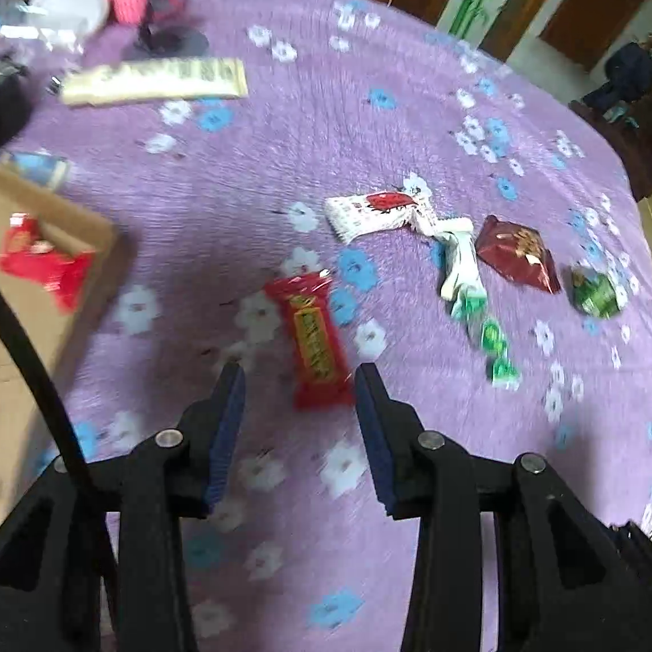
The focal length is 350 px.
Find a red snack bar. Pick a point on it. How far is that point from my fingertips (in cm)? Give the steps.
Where the fingertips would meet: pixel (296, 378), depth ≈ 13.1 cm
Red snack bar: pixel (313, 341), depth ≈ 15.8 cm
Ahead = object depth - fingertip depth = 15.8 - 13.1 = 2.7 cm
Right of the fingertips ≈ 0.8 cm
Down from the fingertips ≈ -1.0 cm
Total distance = √(ahead² + right² + down²) = √(2.7² + 0.8² + (-1.0)²) = 3.0 cm
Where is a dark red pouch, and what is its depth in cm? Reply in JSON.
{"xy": [518, 252], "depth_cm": 19.4}
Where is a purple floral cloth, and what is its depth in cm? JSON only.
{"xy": [244, 151], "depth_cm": 21.0}
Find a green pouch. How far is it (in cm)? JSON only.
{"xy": [594, 293], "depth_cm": 20.0}
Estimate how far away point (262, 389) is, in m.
0.161
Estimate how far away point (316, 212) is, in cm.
20.4
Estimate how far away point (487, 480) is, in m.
0.065
